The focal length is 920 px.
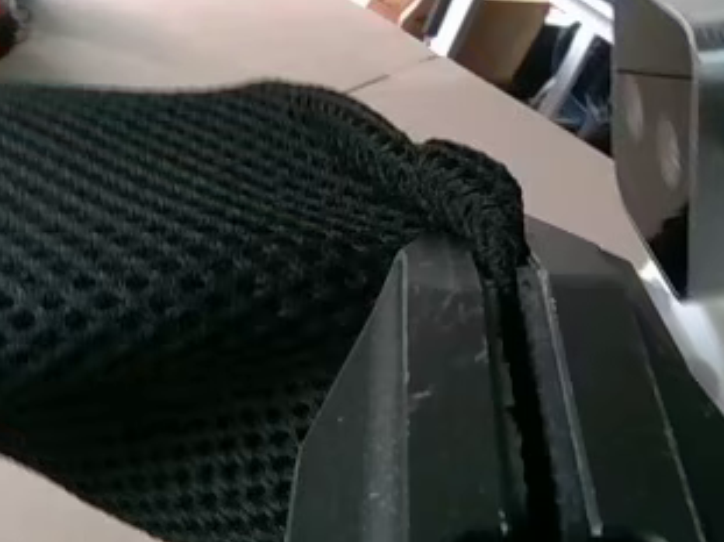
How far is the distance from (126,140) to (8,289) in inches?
1.06

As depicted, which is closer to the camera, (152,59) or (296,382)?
(296,382)

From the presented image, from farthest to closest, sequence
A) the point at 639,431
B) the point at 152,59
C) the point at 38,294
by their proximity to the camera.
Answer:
1. the point at 152,59
2. the point at 38,294
3. the point at 639,431

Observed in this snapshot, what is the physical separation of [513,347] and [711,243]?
0.231 feet

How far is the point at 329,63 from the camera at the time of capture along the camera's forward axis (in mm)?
526

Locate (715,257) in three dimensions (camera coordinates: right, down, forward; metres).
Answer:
(0.053, -0.002, 0.135)

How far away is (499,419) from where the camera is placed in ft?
0.21

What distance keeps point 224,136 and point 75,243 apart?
0.03 meters

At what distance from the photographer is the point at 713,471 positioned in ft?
0.21

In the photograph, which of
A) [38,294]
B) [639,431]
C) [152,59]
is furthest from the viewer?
[152,59]

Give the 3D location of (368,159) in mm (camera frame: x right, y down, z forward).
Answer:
(1, -13, 105)

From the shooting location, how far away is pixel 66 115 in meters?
0.12

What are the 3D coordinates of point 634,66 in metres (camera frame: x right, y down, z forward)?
(0.043, -0.033, 0.141)

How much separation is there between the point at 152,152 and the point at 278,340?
0.100 feet

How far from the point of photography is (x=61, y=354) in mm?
93

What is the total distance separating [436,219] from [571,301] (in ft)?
0.07

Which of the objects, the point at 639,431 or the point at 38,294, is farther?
the point at 38,294

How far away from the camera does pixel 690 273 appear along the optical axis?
0.14 metres

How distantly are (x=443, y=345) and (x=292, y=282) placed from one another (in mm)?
31

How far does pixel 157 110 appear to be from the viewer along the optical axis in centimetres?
11.9

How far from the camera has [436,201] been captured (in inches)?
3.76

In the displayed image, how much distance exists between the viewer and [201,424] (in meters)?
0.10
